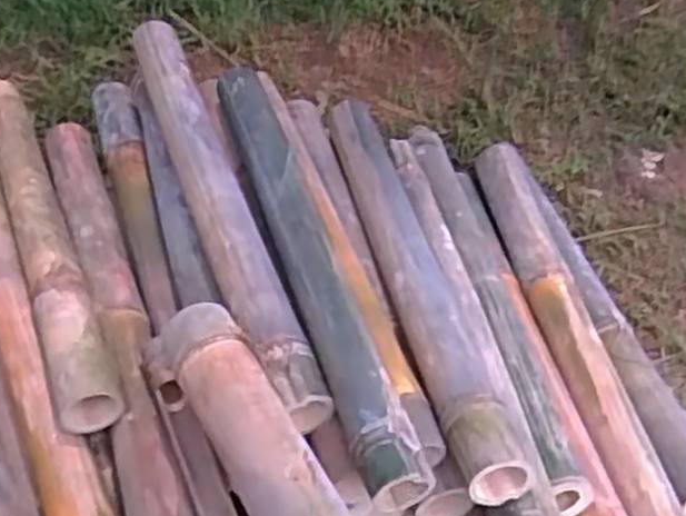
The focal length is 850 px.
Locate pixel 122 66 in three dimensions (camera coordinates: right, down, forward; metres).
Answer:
(-0.362, -0.316, 1.409)

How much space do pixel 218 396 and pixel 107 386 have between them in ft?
0.52

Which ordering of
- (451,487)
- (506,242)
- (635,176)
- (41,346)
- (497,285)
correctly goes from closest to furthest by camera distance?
(451,487) < (41,346) < (497,285) < (506,242) < (635,176)

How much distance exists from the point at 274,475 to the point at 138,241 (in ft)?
1.57

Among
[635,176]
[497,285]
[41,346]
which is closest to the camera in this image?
[41,346]

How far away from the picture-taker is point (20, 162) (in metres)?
1.03

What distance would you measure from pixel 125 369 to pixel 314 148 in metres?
0.40

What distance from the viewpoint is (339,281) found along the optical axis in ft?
2.70

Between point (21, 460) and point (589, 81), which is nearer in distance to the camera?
point (21, 460)

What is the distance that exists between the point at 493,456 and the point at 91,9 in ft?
3.93

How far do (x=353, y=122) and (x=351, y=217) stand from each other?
0.454 feet

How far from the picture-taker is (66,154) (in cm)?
108.2

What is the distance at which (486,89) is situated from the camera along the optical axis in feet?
4.76

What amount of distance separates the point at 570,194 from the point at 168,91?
0.62 meters

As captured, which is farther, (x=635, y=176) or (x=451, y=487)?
(x=635, y=176)

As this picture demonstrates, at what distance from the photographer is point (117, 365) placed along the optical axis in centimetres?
83.6

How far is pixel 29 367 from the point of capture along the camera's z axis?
842 millimetres

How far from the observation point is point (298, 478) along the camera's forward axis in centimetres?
62.6

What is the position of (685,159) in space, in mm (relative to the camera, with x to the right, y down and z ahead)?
(564, -162, 1383)

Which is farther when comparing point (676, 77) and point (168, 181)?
point (676, 77)

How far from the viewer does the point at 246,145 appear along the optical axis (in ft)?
3.16

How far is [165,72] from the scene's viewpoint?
1028mm

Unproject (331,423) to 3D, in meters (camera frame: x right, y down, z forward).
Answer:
(-0.010, 0.144, 0.741)
